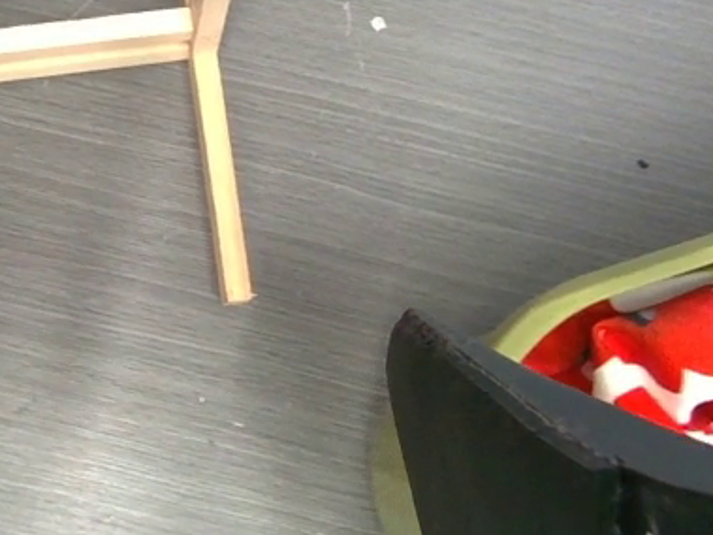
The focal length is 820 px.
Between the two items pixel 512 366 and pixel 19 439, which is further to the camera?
pixel 19 439

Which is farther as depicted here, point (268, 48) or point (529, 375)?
point (268, 48)

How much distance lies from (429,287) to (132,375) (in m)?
0.158

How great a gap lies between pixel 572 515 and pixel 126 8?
1.286 feet

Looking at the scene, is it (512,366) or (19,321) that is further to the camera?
(19,321)

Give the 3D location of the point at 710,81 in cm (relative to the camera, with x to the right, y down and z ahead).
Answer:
(18.8, -10.2, 49.2)

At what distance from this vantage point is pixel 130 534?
0.383 metres

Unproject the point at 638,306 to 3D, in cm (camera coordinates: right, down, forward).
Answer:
(9.7, 1.3, 32.0)

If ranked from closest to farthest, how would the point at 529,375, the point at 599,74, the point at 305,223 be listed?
the point at 529,375 → the point at 305,223 → the point at 599,74

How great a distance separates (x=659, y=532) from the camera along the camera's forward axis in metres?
0.076

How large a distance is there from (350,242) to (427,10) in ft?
0.449

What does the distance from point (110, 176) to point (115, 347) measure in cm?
8.8

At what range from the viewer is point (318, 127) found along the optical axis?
433mm

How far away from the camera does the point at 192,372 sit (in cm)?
40.0

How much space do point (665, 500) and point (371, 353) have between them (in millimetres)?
351

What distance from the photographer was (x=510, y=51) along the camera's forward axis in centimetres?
46.6

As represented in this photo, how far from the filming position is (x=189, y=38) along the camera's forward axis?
0.391 meters

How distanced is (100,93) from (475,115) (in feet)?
0.655

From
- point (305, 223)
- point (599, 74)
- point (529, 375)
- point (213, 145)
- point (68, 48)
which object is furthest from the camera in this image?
point (599, 74)

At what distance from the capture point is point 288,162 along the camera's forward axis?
0.427 m

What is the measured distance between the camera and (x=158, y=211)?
40.6 cm

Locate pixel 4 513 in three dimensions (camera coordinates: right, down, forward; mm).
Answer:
(-167, 119, 368)

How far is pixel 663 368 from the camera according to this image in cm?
31.3
